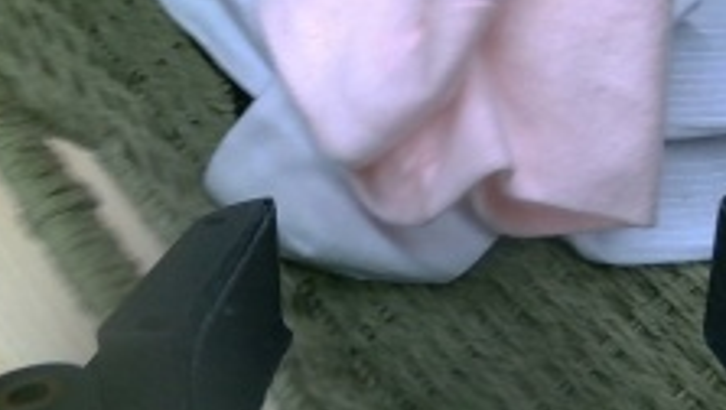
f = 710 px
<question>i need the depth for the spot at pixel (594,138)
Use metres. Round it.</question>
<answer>0.16 metres</answer>
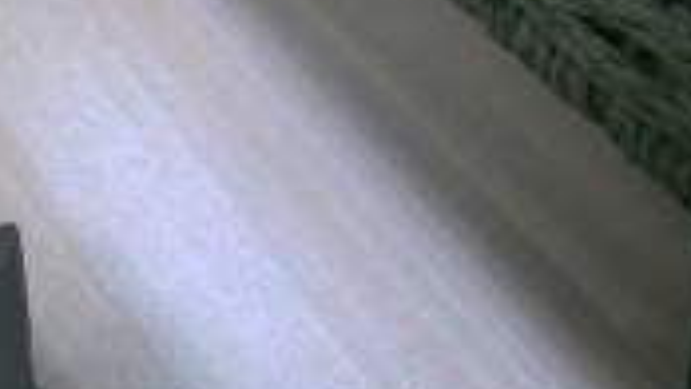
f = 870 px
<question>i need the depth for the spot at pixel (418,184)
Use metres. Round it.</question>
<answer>0.12 metres</answer>
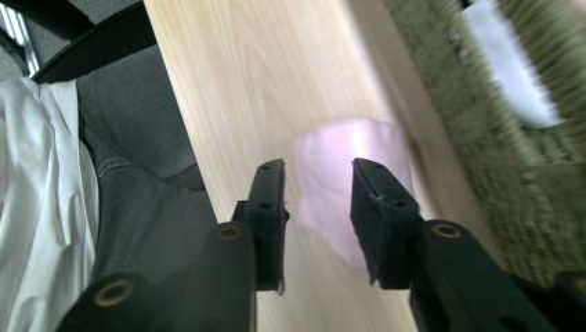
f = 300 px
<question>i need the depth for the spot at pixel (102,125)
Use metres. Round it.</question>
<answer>0.34 metres</answer>
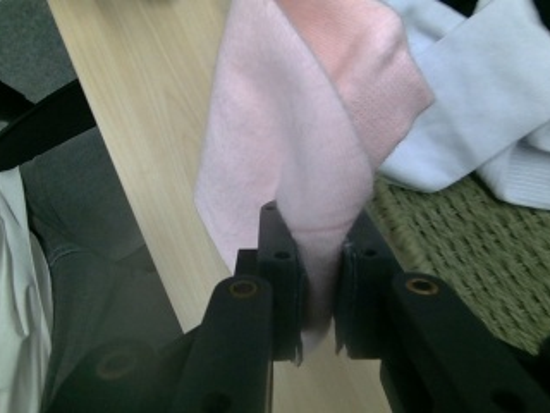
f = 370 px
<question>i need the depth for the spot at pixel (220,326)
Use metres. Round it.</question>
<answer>0.06 metres</answer>
